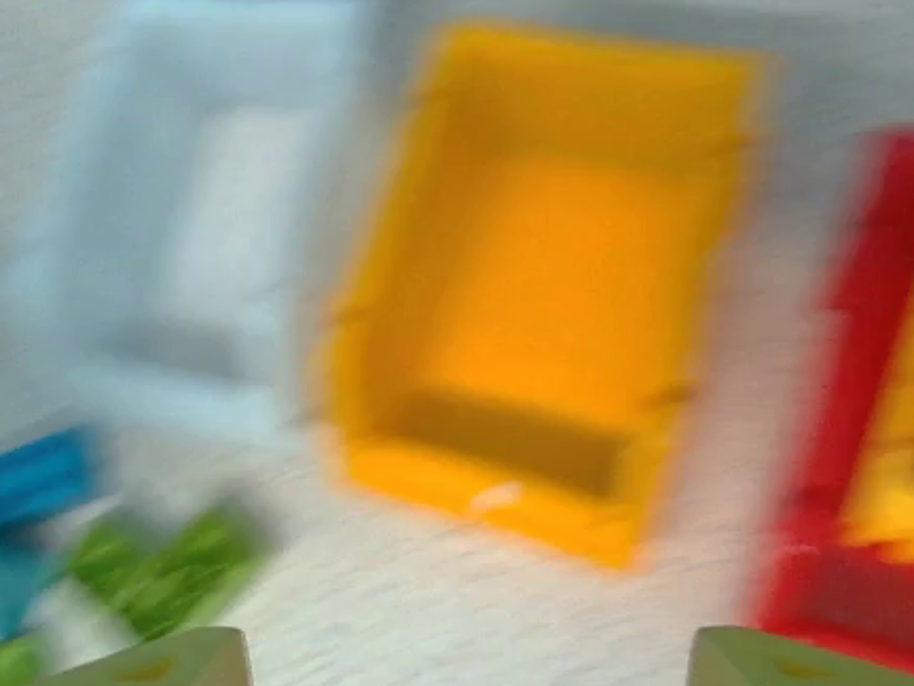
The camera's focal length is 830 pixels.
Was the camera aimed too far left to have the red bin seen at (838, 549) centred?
yes
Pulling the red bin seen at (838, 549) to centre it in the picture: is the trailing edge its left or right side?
right
